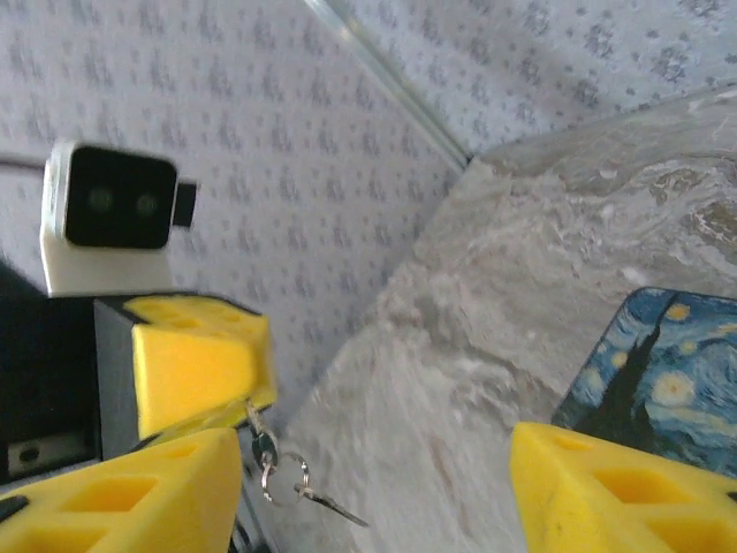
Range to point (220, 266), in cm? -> approximately 75.3 cm
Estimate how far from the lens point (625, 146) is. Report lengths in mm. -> approximately 558 mm
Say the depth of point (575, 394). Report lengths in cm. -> approximately 31.0 cm
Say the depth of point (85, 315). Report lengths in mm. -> approximately 170 mm
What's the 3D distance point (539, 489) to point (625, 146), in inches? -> approximately 23.4 in
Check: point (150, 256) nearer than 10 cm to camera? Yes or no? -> no
